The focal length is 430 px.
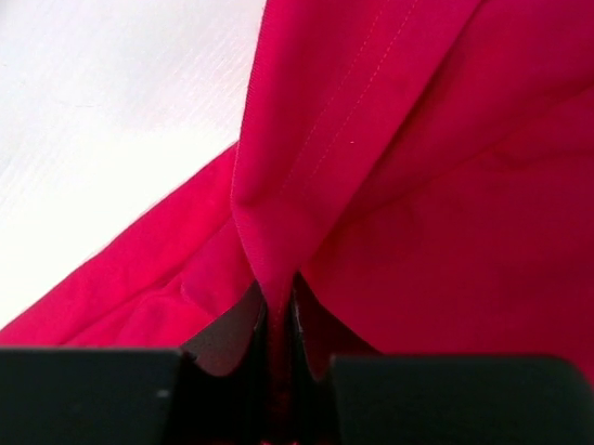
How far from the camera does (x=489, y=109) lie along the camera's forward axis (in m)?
0.133

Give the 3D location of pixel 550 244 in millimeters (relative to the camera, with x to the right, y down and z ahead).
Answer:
(79, 7, 134)

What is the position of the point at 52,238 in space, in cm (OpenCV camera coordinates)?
(-12.9, 0.9, 22.0)

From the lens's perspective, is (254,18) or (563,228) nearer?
(563,228)

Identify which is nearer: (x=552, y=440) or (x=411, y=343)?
(x=552, y=440)

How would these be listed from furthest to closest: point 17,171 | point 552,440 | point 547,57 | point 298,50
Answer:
1. point 17,171
2. point 298,50
3. point 547,57
4. point 552,440

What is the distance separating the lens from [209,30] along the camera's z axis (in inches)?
6.75

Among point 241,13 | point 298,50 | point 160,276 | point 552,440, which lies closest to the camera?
point 552,440

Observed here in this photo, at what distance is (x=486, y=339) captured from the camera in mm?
141

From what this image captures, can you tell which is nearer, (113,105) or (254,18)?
(254,18)

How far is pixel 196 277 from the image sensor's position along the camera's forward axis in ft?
0.570

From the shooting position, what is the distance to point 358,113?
14.6 centimetres

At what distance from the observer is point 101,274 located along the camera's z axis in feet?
0.670

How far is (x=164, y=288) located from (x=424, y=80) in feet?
0.445

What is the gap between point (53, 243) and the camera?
22.0 centimetres

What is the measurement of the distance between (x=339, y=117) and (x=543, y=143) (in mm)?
65

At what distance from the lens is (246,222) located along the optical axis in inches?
6.03

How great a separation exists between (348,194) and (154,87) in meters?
0.101

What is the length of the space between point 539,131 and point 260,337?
10.6 cm

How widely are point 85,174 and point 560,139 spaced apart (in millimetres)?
199

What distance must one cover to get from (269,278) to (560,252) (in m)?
0.091

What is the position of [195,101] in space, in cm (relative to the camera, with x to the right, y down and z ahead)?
(-4.3, -5.1, 17.9)

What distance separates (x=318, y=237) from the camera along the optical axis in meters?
0.150
